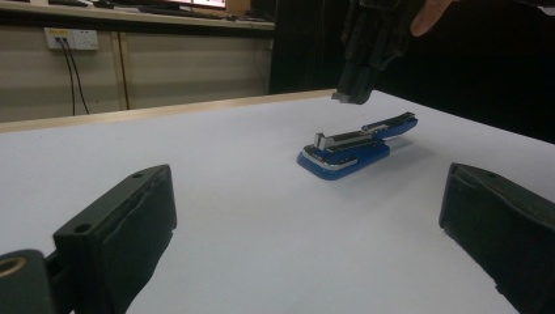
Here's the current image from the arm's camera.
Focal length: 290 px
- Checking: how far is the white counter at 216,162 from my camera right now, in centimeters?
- 31.3 centimeters.
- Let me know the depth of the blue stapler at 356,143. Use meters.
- 0.345 meters.
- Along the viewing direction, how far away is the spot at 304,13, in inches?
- 49.2 inches.
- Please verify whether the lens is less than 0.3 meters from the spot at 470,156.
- No.
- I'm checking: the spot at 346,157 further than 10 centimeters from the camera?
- Yes.
